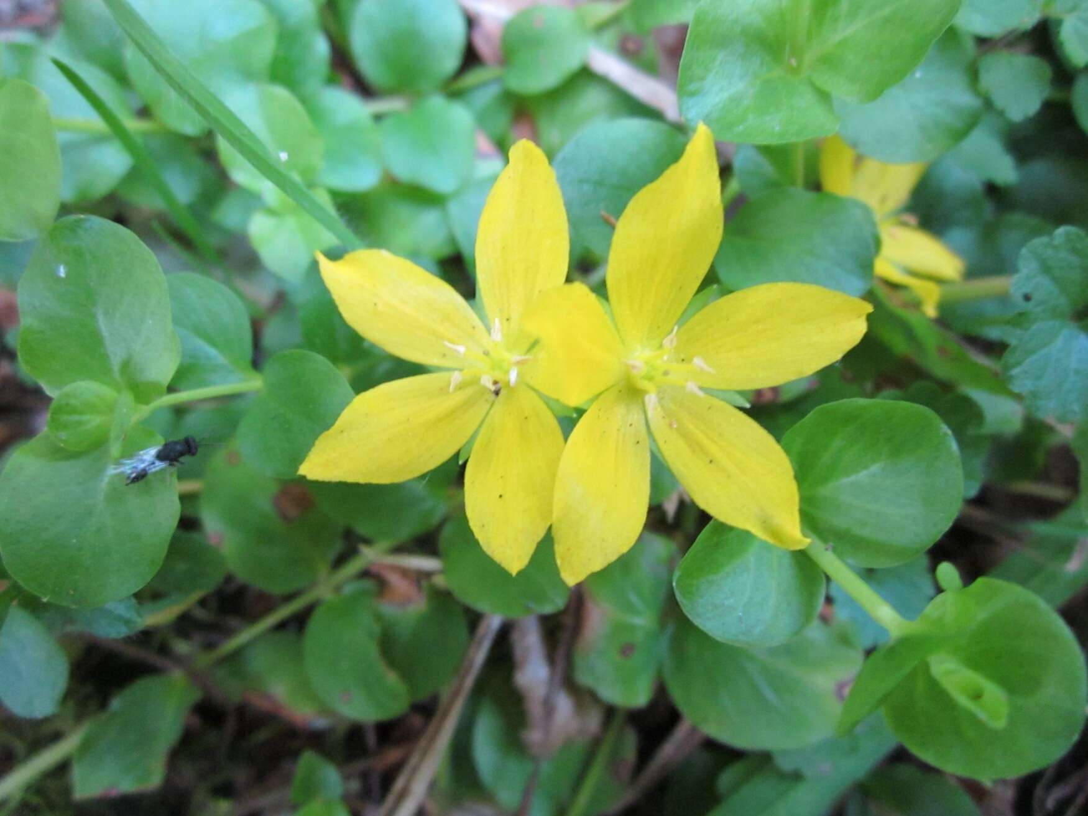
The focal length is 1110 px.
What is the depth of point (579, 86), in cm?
9.8
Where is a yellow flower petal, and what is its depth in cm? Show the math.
Position in the image: (666, 244)
Endpoints: (629, 346), (709, 130)
Apparent size = √((709 - 629)² + (346 - 130)²) = 230 px
Physical size ≈ 1.3 cm
Distance = focal length · physical size / apparent size = 1110 · 1.3 / 230 = 6.3 cm
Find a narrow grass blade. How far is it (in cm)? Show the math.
Position in the image: (143, 162)
Endpoints: (62, 60), (217, 265)
Apparent size = √((217 - 62)² + (265 - 60)²) = 257 px
Physical size ≈ 1.9 cm
Distance = focal length · physical size / apparent size = 1110 · 1.9 / 257 = 8.2 cm
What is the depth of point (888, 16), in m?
0.068
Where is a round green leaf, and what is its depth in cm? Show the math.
Position in the image: (760, 685)
Endpoints: (666, 681), (835, 690)
Apparent size = √((835 - 666)² + (690 - 681)²) = 169 px
Physical size ≈ 1.3 cm
Distance = focal length · physical size / apparent size = 1110 · 1.3 / 169 = 8.5 cm
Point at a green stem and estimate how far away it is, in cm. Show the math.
Position in the image: (293, 605)
Endpoints: (195, 668), (393, 542)
Apparent size = √((393 - 195)² + (668 - 542)²) = 235 px
Physical size ≈ 1.9 cm
Distance = focal length · physical size / apparent size = 1110 · 1.9 / 235 = 9.0 cm
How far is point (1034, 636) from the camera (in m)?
0.064
